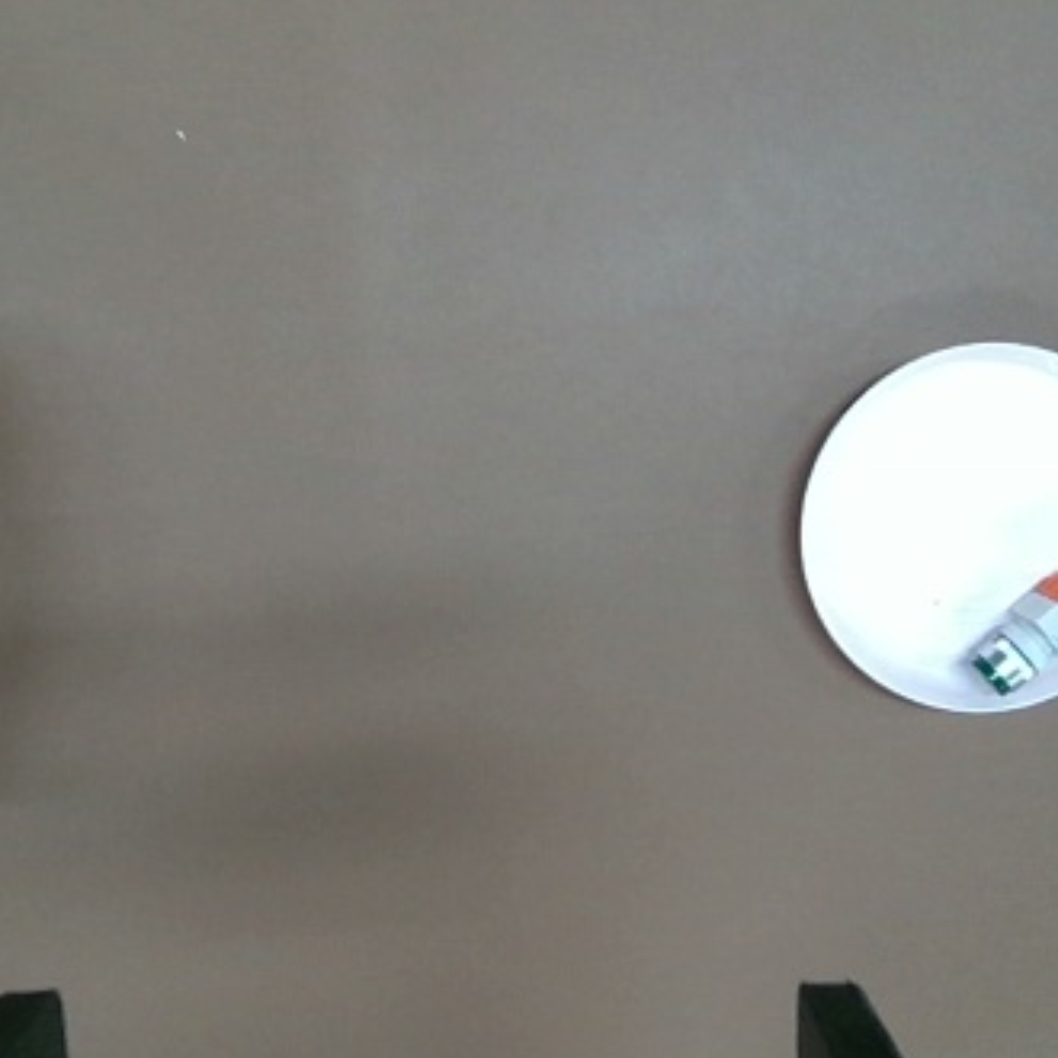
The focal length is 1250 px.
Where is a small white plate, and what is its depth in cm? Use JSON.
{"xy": [989, 466], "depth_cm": 62.1}
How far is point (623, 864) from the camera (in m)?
0.66
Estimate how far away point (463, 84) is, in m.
0.61
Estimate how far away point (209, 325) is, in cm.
62.7
